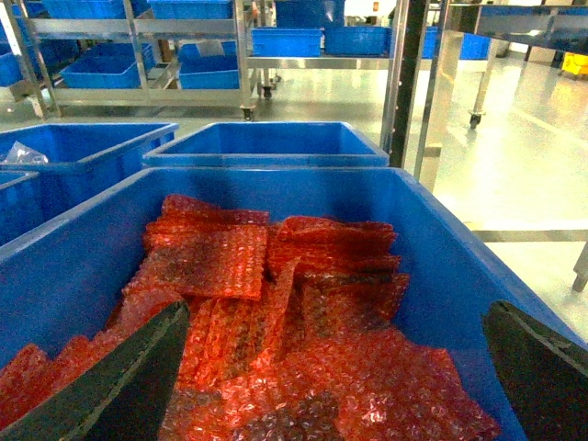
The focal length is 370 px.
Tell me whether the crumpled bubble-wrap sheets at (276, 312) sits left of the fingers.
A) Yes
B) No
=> A) Yes
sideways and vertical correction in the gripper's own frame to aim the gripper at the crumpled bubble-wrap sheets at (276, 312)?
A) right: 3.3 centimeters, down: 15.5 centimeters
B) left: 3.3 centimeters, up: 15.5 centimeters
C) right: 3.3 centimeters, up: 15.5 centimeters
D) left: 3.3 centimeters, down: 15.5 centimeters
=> D) left: 3.3 centimeters, down: 15.5 centimeters
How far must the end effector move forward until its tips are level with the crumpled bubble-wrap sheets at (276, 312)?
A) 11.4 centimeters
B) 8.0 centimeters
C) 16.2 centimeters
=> C) 16.2 centimeters
